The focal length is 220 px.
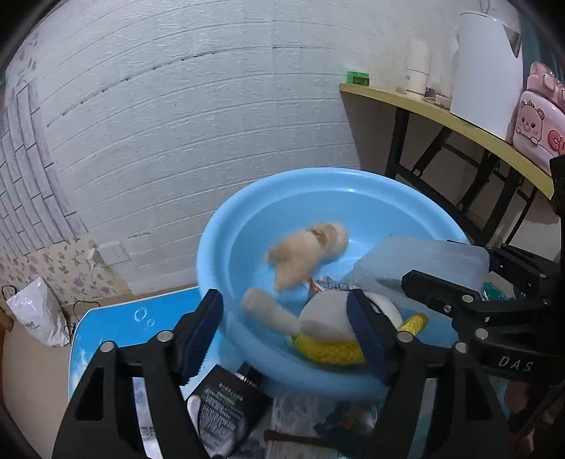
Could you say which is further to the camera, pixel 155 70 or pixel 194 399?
pixel 155 70

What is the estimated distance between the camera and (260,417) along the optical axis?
125 millimetres

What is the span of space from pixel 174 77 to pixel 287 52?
11.39 inches

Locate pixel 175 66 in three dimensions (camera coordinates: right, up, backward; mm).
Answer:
(-257, 403, -348)

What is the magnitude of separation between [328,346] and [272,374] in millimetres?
33

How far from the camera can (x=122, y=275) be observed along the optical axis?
0.684m

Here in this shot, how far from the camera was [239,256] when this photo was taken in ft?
0.683

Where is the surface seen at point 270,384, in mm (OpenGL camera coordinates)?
(-11, -124, -151)

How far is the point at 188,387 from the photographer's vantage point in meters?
0.159

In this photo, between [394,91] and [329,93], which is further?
[329,93]

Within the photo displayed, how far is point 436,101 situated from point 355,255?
0.428 m

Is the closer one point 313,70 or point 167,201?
point 313,70

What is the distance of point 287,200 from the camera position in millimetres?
262

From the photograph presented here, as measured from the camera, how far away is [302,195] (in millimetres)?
268

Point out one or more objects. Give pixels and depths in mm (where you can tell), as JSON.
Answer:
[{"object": "black packet", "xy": [226, 406], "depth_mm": 130}, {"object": "tan plush toy", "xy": [307, 249], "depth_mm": 218}, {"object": "low blue bench", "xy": [117, 321], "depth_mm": 207}, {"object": "small green box", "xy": [358, 78], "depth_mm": 449}, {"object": "light blue basin", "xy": [226, 226], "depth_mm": 200}, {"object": "yellow-topped table", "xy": [459, 124]}]

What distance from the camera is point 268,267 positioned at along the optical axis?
0.242 metres

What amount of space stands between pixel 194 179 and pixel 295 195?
1.371 ft

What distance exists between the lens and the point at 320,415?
0.118 m
